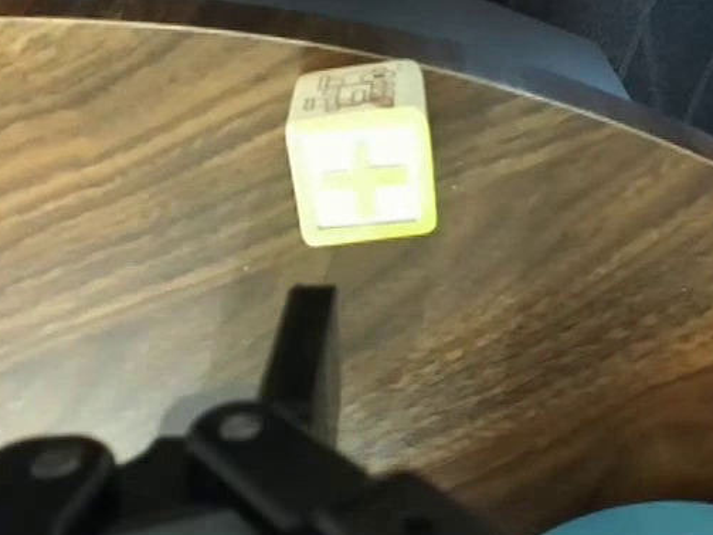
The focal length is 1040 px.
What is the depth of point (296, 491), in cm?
10.1
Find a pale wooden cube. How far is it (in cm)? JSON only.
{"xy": [360, 146], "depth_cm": 21.9}
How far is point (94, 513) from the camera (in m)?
0.100
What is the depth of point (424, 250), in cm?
26.5
